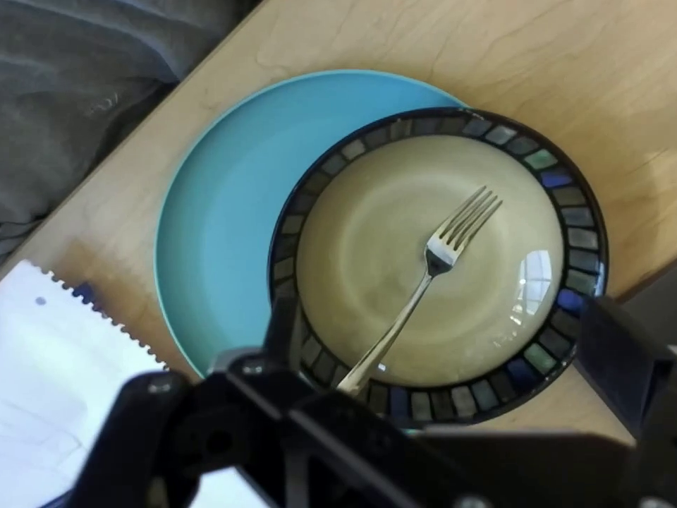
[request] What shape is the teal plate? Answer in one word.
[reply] Round
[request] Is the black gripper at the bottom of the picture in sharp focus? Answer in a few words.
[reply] No, it's blurry
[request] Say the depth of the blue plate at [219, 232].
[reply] 351 mm
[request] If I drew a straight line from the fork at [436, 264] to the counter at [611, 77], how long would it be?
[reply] 161 mm
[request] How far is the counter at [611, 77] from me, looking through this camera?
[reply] 327 mm
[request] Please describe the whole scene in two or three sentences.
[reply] A metal fork lies on a beige dish with a dark, mosaic-patterned rim, which overlaps a plain teal plate on a light wooden surface. White paper with a ragged edge is at the lower left, and dark gray fabric is at the upper left. Black gripper parts cover much of the bottom of the view.
